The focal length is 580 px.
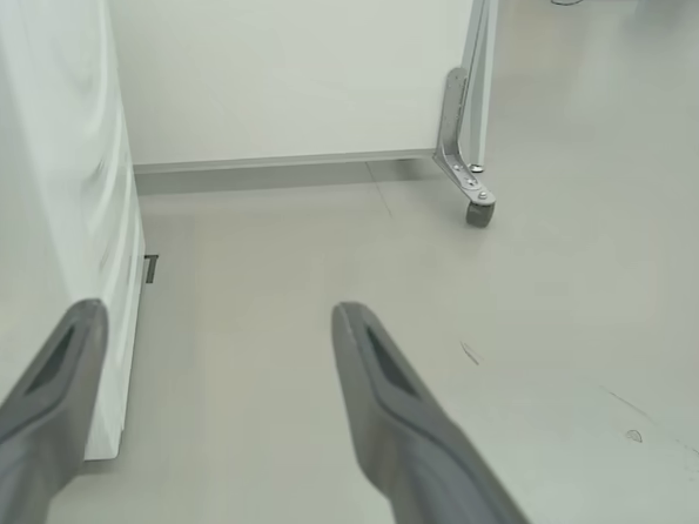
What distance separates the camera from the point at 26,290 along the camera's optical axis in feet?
1.456

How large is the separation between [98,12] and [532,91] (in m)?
1.345

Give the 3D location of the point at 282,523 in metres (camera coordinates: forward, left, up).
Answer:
(0.597, 0.068, -0.275)

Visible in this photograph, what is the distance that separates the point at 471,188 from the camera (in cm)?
114.6

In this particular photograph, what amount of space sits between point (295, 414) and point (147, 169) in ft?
1.981

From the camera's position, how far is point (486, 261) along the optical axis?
1.050m

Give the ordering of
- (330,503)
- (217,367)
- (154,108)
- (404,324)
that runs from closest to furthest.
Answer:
(330,503)
(217,367)
(404,324)
(154,108)

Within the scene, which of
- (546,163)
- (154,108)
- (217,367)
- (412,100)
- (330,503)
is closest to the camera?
(330,503)

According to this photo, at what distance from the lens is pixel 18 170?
389 millimetres

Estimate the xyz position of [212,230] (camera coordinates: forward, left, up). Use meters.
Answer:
(1.078, 0.257, 0.063)

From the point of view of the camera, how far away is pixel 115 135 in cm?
75.8

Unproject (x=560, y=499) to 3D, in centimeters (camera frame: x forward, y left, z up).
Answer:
(67.2, -22.1, -25.5)

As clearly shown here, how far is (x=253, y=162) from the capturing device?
3.750ft

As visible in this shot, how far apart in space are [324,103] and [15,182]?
0.770 m

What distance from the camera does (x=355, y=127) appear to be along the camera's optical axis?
114.4cm

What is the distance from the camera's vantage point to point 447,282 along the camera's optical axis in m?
0.994

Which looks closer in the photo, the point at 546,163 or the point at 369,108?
the point at 369,108

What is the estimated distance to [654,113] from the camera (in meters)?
1.651

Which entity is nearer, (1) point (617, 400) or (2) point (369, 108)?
(1) point (617, 400)

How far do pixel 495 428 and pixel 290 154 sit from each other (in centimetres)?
63.4

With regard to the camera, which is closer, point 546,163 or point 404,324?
point 404,324

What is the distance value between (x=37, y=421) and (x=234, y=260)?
3.101 ft

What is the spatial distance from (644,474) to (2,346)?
27.38 inches
